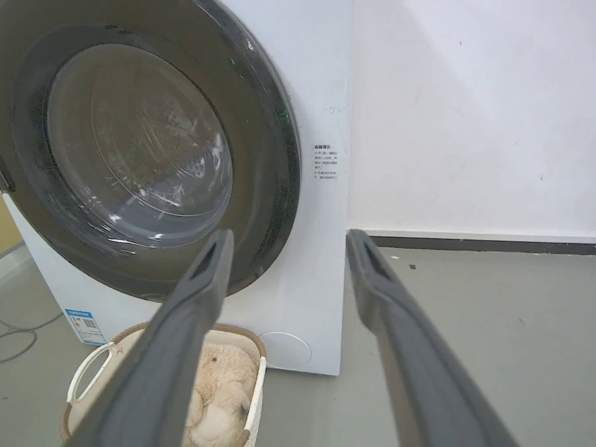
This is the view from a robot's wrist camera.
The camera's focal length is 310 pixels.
Does the spot at pixel (578, 339) appear deeper in the image than the spot at pixel (498, 161)?

no

Work out how far the spot at pixel (371, 127) is from the camera's viewpoint. I need it in millimeters.

845 millimetres

If I'm looking through this camera, how far away is the spot at pixel (524, 328) (millimeters)?

723 millimetres

how far apart the spot at pixel (524, 328) and the spot at pixel (454, 261)
I need it in millimeters.

269 millimetres

